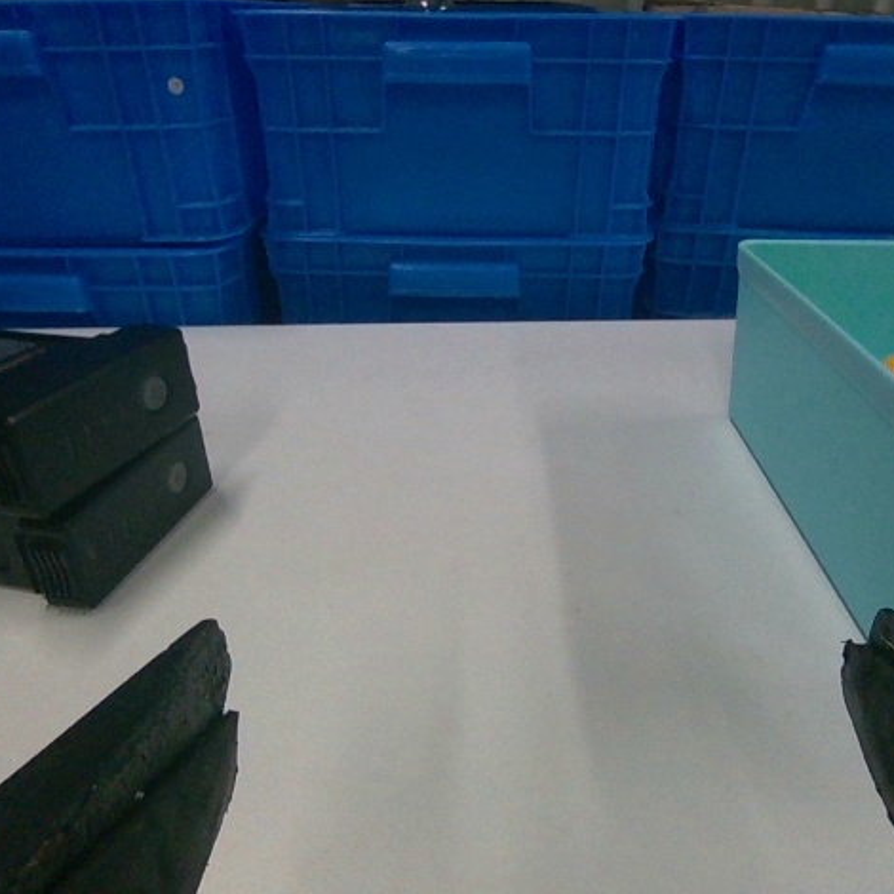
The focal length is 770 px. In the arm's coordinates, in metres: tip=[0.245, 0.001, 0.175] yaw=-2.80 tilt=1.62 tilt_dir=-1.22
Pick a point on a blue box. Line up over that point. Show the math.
Blue box: pixel (883, 457)
Going straight down, the gripper lands: below the image
Offset right in the image ~ 0.129 m
Offset up in the image ~ 0.155 m
Image right, in the arm's axes = (cos(yaw), sin(yaw)) = (cos(-2.80), sin(-2.80)) = (-0.942, -0.335)
Image up, in the arm's axes = (-sin(yaw), cos(yaw)) = (0.335, -0.942)
Move = offset right * image right + offset up * image up = 0.129 * (-0.942, -0.335) + 0.155 * (0.335, -0.942) = (-0.070, -0.189) m
New position = tip + move = (0.245, 0.001) + (-0.070, -0.189) = (0.175, -0.188) m
Length of the move = sqrt((-0.070)**2 + (-0.189)**2) = 0.202 m
Already lined up (within 0.02 m)? 0.202 >= 0.02, so no
